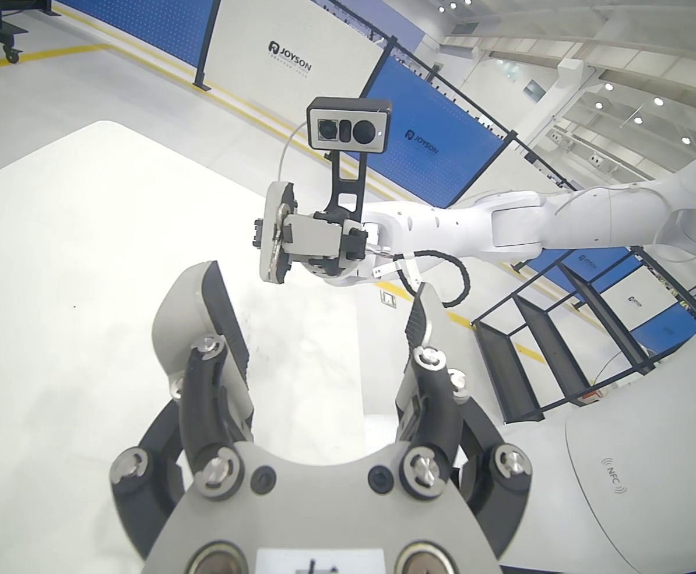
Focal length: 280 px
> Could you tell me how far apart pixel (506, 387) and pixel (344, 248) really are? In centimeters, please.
About 213.6 centimeters.
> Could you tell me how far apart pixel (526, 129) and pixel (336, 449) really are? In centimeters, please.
About 553.8 centimeters.
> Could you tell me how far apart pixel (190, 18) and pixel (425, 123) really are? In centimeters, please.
About 230.3 centimeters.
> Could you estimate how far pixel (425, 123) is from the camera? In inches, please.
About 109.2 inches.
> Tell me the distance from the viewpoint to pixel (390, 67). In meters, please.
About 2.472 meters.
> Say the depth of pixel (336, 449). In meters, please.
About 0.361 meters.
